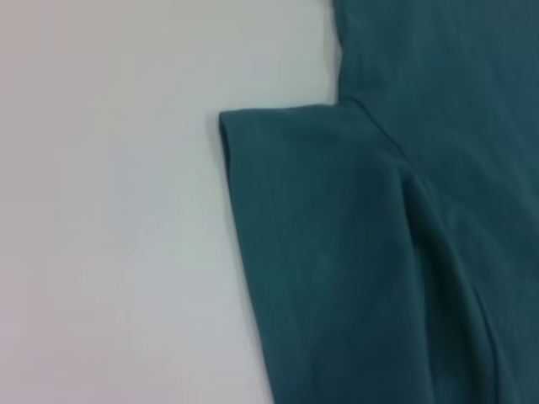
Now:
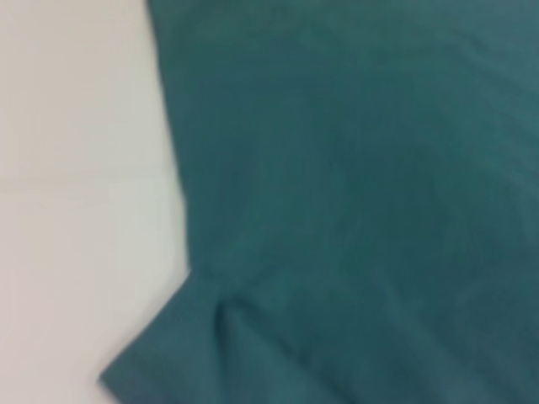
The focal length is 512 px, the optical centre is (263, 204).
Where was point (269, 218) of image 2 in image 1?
[415, 80]
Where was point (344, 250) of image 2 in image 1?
[484, 130]
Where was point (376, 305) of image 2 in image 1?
[511, 186]
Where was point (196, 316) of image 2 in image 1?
[339, 142]
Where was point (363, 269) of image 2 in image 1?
[501, 152]
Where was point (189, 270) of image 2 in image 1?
[333, 101]
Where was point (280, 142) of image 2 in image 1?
[428, 18]
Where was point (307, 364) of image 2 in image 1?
[443, 215]
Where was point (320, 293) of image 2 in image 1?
[459, 159]
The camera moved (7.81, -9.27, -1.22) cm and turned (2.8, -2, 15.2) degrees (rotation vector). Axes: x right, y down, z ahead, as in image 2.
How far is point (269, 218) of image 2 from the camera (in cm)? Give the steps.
Match in image 1: (415, 80)
Lens distortion: small
Without the rotation = (415, 80) rotated by (-2.8, 2, -15.2) degrees = (398, 67)
Disparity in y = 67 - 218 = -151 px
Pixels from centre = 67 - 204 = -137 px
Depth = (focal length * move down - pixels from centre * move ahead) / disparity = (512 * (-9.27) - (-137) * (-1.22)) / (-151) = (-4746.24 - 167.14) / (-151) = -4913.38 / (-151) = 32.5 cm
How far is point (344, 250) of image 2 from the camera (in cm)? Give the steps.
Match in image 1: (484, 130)
Lens distortion: small
Without the rotation = (484, 130) rotated by (-2.8, 2, -15.2) degrees = (479, 96)
Disparity in y = 96 - 250 = -154 px
Pixels from centre = 96 - 204 = -108 px
Depth = (focal length * move down - pixels from centre * move ahead) / disparity = (512 * (-9.27) - (-108) * (-1.22)) / (-154) = (-4746.24 - 131.76) / (-154) = -4878 / (-154) = 31.7 cm
